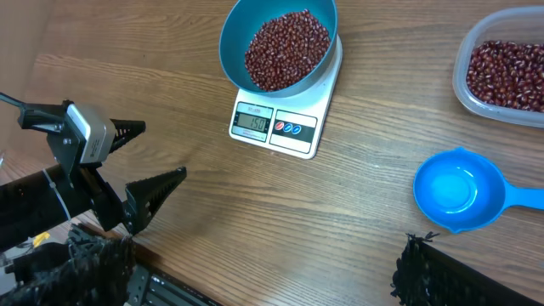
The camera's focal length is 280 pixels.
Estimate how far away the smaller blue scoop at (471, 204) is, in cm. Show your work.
Physical size ≈ 8.2 cm
Endpoints: (456, 232), (494, 164)
Apparent size = sqrt((494 - 456)^2 + (232 - 164)^2) = 78 px
Depth = focal length * physical size / apparent size = 280 * 8.2 / 78 = 29.4 cm
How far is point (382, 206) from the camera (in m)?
0.37
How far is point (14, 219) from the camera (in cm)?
24.1
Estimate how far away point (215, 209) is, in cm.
46.9
